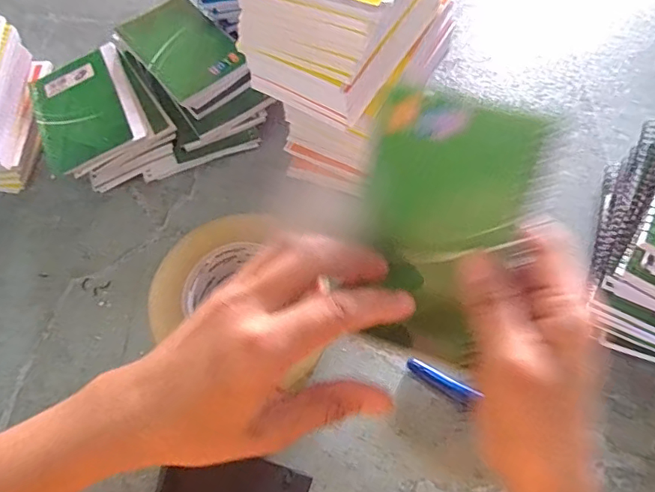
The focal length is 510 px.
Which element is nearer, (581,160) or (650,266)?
(650,266)

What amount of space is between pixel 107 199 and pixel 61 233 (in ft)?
0.165

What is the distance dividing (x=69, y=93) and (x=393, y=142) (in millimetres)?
404

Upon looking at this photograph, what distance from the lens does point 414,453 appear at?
1.175 ft

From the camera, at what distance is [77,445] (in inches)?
8.69

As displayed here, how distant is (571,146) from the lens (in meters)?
0.467

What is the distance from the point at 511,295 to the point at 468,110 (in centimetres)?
8.5

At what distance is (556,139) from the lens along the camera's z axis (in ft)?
1.547

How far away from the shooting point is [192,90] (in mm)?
477

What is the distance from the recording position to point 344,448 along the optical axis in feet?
1.200

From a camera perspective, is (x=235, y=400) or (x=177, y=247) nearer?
(x=235, y=400)

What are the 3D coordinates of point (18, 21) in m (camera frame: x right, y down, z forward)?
(-0.358, -0.260, 0.593)

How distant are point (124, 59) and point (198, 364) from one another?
424 millimetres

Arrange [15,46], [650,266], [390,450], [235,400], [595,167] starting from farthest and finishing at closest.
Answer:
[15,46]
[595,167]
[390,450]
[650,266]
[235,400]

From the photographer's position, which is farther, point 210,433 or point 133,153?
point 133,153

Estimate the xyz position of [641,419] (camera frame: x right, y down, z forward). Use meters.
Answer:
(0.220, 0.121, 0.359)

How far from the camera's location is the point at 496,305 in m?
0.229

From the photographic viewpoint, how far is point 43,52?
577 millimetres

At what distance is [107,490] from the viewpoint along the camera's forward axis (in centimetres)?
36.8

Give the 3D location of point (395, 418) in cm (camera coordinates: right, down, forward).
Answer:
(4.9, 12.4, 36.9)

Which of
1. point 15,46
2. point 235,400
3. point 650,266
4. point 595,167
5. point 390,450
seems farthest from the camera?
point 15,46

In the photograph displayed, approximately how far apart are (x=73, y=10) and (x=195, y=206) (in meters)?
0.347

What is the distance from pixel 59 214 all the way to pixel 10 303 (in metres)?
0.090
